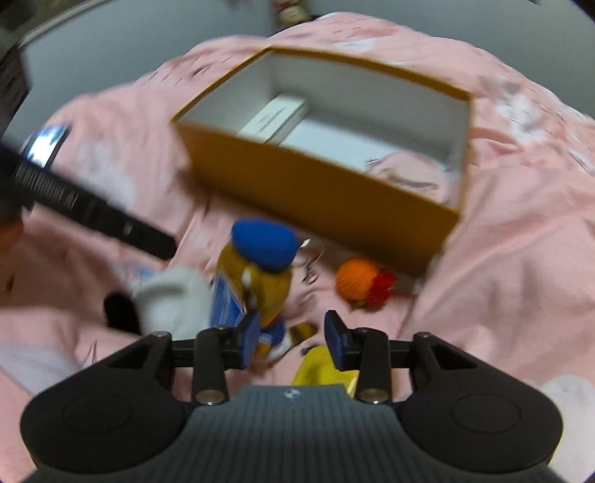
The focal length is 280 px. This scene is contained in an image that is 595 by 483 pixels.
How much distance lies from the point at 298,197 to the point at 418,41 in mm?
559

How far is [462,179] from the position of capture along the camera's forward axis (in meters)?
0.20

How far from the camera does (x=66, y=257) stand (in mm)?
200

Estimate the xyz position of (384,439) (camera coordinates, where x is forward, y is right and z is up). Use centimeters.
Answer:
(4.0, 1.6, -3.5)

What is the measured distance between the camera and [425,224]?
209 mm

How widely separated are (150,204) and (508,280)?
35.7cm

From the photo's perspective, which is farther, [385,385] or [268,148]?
[268,148]

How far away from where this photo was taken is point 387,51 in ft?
1.53

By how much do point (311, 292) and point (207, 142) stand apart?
0.18 m

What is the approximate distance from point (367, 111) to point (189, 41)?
1.48m

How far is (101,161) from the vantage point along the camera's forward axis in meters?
0.28

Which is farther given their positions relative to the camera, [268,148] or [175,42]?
[175,42]

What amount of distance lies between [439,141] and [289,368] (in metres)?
0.36

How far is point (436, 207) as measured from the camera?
0.618ft

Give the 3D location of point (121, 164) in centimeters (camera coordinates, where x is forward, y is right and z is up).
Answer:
(29.0, -21.7, 10.8)

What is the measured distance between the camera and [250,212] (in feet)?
1.04

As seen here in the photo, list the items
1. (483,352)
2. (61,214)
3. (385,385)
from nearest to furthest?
(385,385)
(61,214)
(483,352)

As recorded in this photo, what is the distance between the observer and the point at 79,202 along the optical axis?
3.91 inches

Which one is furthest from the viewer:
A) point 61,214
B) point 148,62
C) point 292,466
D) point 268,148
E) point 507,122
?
point 148,62

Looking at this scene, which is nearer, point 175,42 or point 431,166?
point 431,166

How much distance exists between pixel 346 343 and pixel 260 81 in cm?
40.4

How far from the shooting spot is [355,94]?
0.36 m

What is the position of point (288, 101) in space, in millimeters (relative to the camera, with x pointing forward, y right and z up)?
(395, -9, 235)
